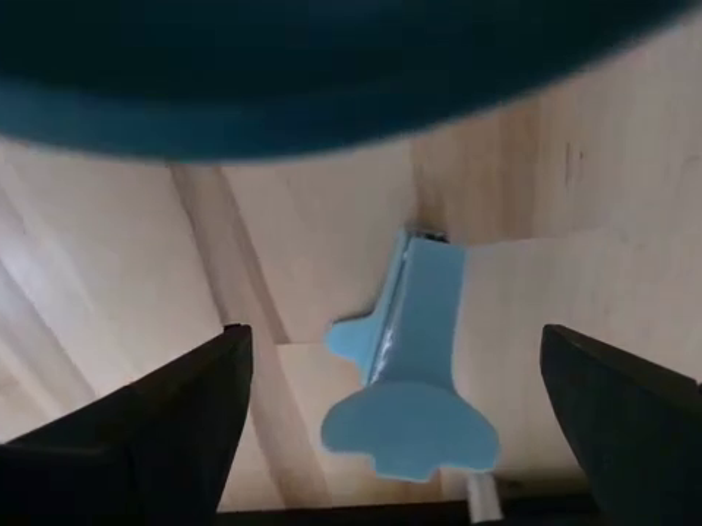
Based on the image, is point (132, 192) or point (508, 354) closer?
point (132, 192)

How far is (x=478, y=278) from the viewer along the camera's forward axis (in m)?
0.127

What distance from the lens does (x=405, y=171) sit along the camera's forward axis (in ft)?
0.359

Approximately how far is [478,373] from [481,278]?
0.039 m

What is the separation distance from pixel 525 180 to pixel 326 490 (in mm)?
153

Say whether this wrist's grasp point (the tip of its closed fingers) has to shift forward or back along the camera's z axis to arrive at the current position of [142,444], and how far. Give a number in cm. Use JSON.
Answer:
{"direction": "back", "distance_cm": 4.8}

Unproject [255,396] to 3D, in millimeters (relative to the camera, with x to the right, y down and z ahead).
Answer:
(-33, 46, 162)

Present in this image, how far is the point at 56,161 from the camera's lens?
0.111 m

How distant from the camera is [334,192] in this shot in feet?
0.371

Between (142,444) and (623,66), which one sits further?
(623,66)

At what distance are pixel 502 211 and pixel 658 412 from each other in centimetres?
5.8

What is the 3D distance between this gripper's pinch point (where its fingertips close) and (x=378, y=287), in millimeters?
25

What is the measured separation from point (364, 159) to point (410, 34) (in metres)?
0.028

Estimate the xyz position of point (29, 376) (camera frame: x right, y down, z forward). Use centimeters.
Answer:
(-10.9, 3.8, 16.0)

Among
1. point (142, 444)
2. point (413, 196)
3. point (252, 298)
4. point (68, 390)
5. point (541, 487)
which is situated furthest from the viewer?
point (541, 487)

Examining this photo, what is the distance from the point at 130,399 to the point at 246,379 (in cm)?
3.3

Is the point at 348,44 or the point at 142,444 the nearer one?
the point at 142,444

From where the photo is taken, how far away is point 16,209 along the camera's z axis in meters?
0.120

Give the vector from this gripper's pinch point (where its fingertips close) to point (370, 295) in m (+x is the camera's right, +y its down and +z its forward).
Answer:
(-0.007, -0.011, 0.023)

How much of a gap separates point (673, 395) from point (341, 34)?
8.5cm

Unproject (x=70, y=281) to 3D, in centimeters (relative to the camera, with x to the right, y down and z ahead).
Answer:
(-7.9, 0.5, 13.4)

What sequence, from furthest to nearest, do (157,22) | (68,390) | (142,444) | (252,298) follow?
(68,390) > (252,298) > (157,22) > (142,444)

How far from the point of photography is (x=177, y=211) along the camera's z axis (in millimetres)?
118

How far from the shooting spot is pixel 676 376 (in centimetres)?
7.9

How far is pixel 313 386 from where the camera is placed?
0.517ft

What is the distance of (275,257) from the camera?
12.6 cm

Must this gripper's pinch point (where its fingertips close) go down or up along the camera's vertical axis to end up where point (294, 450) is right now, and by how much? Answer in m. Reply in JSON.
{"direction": "down", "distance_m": 0.052}
